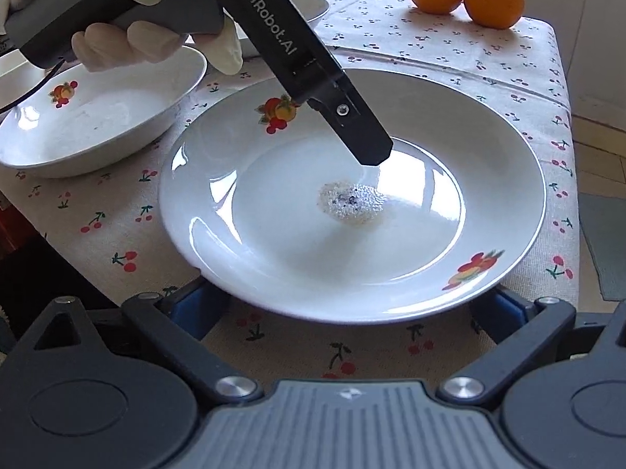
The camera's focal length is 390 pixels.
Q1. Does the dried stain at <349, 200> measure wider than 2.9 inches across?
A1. Nope

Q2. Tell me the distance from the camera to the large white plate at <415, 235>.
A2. 6.7 inches

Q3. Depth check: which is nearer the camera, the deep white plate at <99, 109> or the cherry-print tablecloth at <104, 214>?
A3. The cherry-print tablecloth

